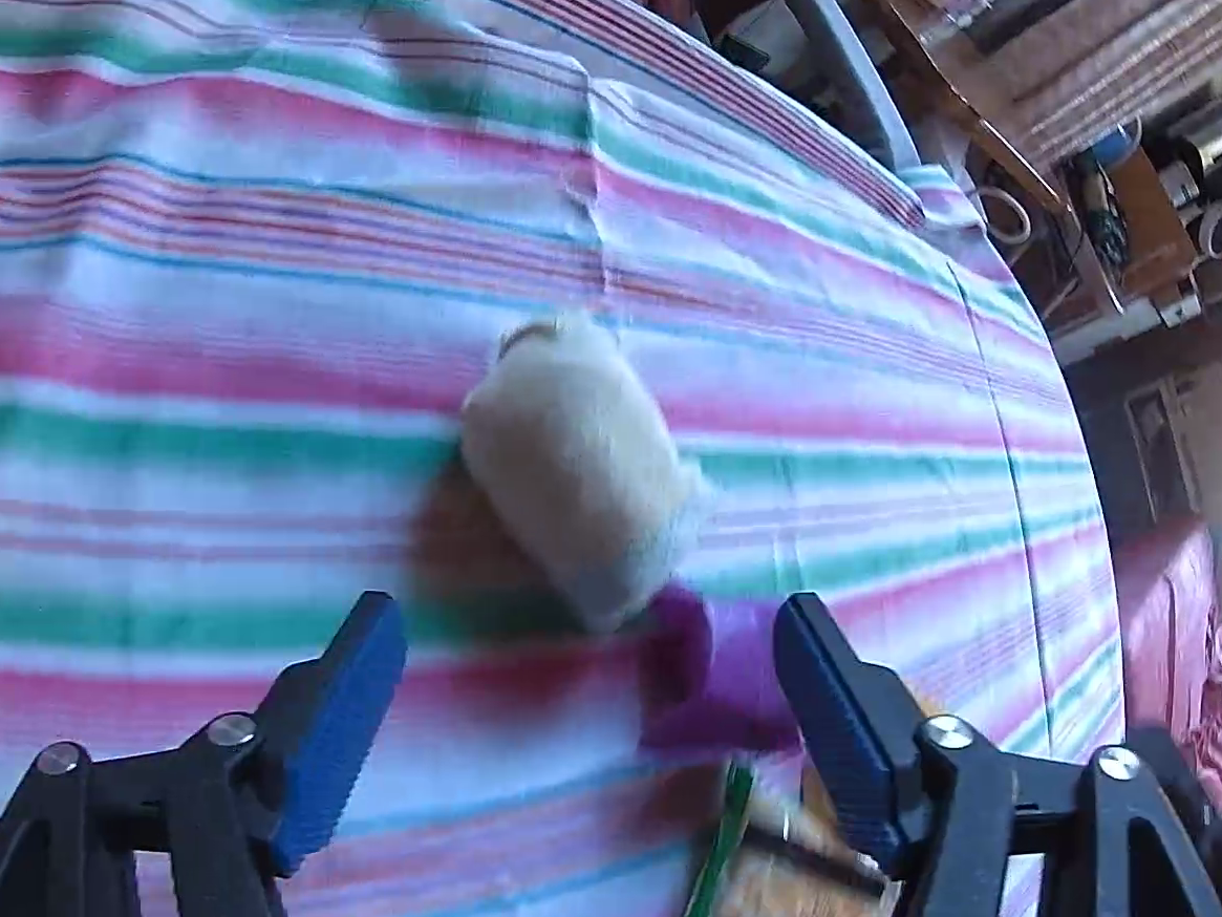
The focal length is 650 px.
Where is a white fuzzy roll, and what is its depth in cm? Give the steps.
Location: (570, 448)
Edges: (501, 346), (661, 584)
Apparent size = √((661 − 501)² + (584 − 346)²) = 287 px
True size ≈ 7.4 cm
Distance from the camera = focal length × true size ÷ apparent size = 650 × 7.4 ÷ 287 = 16.8 cm
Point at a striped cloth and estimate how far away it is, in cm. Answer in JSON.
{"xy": [162, 216], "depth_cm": 14.8}
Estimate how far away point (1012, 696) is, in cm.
30.3
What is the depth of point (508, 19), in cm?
23.4
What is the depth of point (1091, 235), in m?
1.184
